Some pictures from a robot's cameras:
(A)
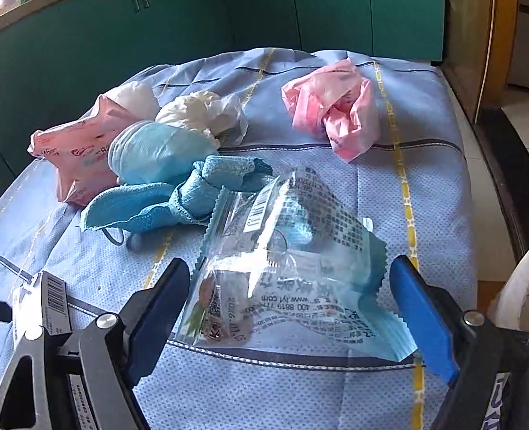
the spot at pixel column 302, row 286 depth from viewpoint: 9.7 centimetres
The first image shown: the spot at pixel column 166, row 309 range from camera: 9.6 centimetres
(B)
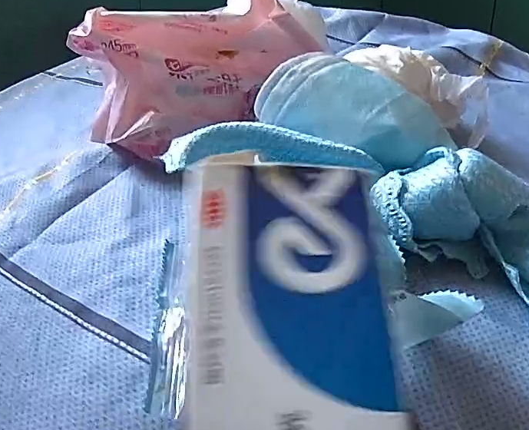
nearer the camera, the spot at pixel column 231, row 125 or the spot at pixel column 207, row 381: the spot at pixel column 207, row 381
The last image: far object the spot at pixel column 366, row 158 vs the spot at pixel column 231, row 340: the spot at pixel column 366, row 158
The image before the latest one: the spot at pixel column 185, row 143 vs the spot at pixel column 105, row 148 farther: the spot at pixel column 105, row 148
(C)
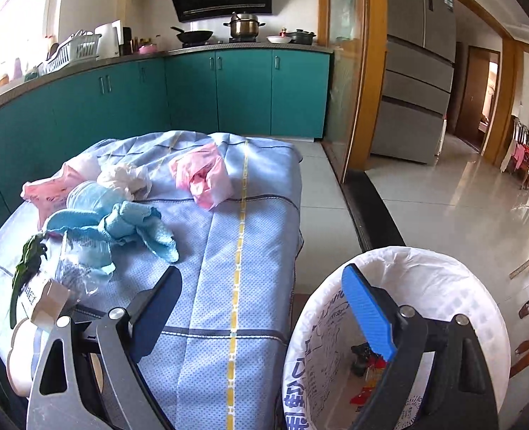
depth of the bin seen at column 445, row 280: 20.4 centimetres
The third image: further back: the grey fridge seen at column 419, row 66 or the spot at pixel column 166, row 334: the grey fridge seen at column 419, row 66
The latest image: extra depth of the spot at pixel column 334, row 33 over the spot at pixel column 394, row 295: 92.9 centimetres
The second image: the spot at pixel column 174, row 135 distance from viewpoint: 22.3 centimetres
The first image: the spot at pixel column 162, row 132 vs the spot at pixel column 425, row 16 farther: the spot at pixel column 425, row 16
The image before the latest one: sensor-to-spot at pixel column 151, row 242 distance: 18.9 centimetres
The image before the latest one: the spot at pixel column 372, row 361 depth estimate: 8.4 centimetres
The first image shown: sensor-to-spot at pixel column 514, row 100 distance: 99.5 centimetres
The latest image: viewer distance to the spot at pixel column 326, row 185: 120.8 centimetres
